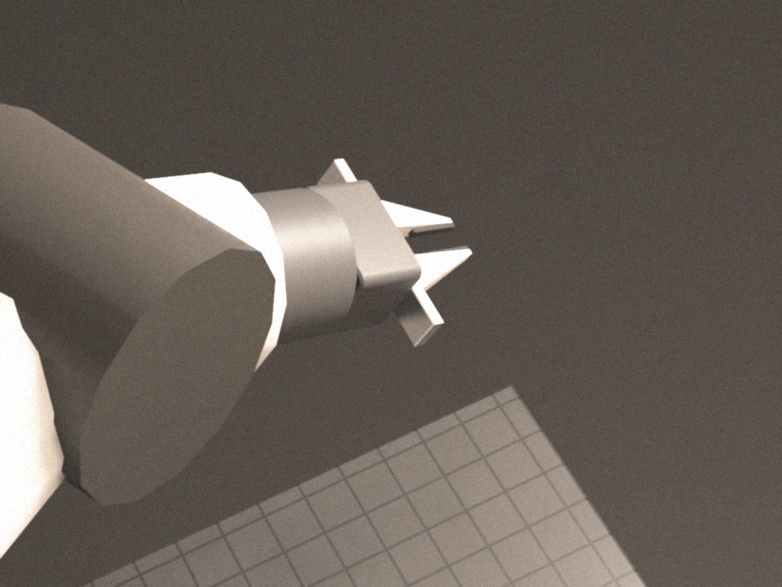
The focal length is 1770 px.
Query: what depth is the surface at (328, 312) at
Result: 68.5 centimeters
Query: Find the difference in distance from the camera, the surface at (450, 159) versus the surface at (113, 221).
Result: 149.2 centimeters
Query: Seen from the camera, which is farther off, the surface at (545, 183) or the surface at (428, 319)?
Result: the surface at (545, 183)
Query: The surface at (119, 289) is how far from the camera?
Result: 57.1 centimeters
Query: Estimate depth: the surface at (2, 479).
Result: 55.8 centimeters
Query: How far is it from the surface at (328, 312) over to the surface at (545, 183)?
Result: 139.2 centimeters
